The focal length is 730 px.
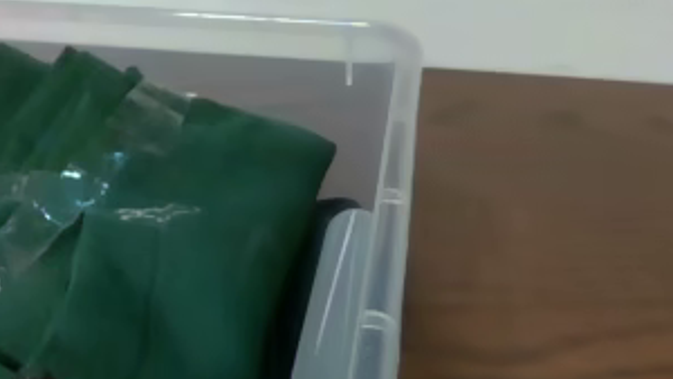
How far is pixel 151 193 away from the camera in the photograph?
0.701 ft

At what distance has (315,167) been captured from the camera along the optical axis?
231 mm

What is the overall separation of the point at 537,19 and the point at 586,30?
0.041 m

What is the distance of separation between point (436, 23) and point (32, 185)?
1.345 ft

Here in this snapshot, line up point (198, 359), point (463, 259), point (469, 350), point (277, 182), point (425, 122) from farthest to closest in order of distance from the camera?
point (425, 122) → point (463, 259) → point (469, 350) → point (277, 182) → point (198, 359)

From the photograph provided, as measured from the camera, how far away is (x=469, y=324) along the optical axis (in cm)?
35.6

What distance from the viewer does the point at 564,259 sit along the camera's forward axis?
39.8 cm

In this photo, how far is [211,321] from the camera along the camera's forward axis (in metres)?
0.183

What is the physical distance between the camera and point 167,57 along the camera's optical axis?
350mm

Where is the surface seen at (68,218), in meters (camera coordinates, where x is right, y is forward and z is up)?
(-0.071, 0.203, -0.008)

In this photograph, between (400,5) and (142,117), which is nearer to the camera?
(142,117)

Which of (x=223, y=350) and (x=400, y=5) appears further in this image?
(x=400, y=5)

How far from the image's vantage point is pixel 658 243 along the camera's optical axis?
40.9 cm

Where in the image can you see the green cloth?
[90, 261]

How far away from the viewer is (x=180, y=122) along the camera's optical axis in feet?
0.780

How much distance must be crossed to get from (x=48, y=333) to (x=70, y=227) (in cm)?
3.6

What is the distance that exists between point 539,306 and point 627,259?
0.232 feet

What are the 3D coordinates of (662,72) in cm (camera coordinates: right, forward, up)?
(27.0, 57.3, 9.6)
